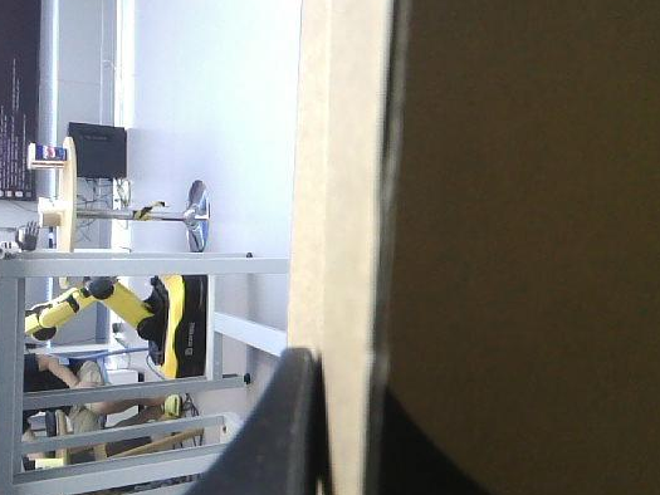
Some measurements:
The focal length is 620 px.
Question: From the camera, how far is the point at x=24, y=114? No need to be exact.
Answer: Approx. 392 cm.

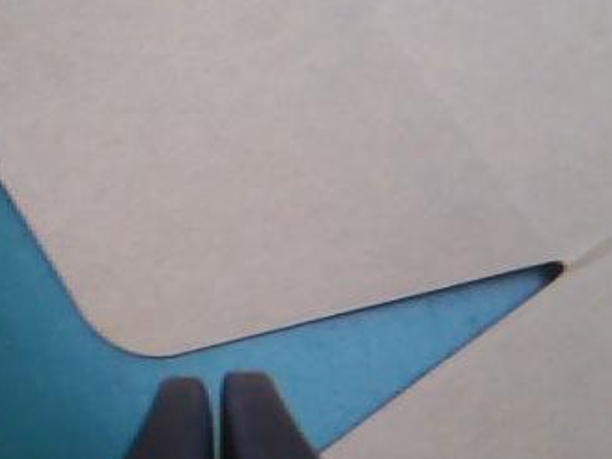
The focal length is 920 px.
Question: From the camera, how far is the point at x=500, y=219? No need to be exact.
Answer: Approx. 22 cm.

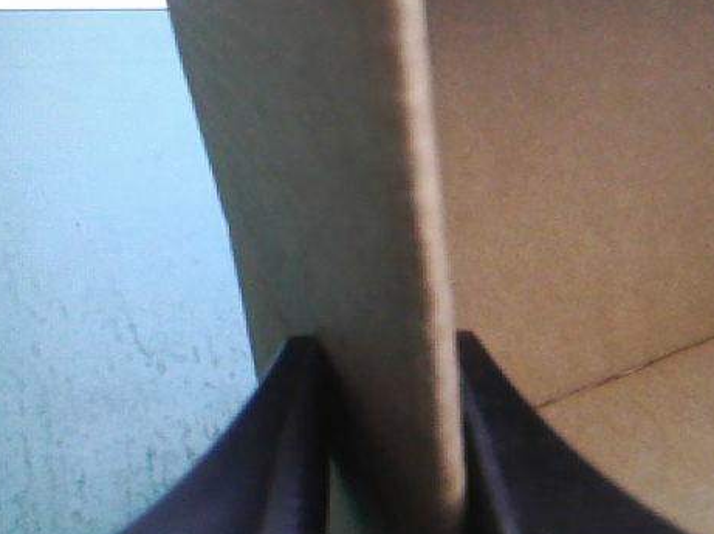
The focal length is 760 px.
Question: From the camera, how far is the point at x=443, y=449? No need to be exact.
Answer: Approx. 9 cm.

